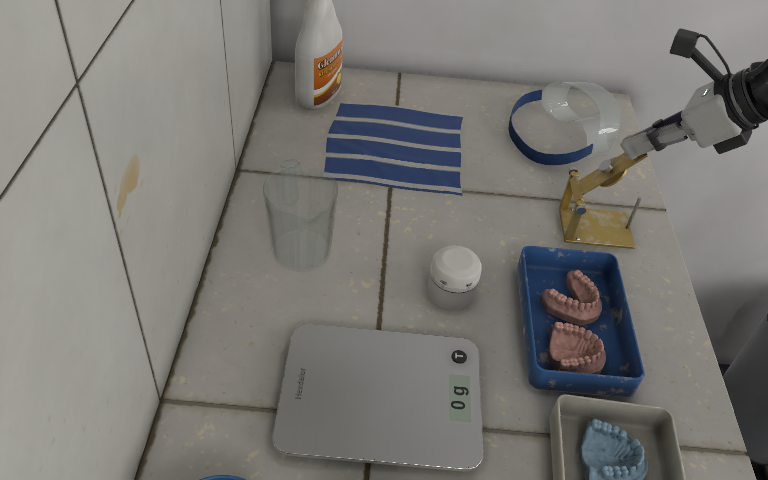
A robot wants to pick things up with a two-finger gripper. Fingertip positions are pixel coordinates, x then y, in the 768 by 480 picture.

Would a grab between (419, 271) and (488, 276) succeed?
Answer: Yes

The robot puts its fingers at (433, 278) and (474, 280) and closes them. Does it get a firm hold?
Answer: No

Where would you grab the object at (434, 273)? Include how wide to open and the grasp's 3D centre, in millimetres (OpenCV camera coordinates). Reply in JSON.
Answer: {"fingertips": [[422, 271], [486, 285]], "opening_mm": 82, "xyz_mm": [88, 48, 903]}

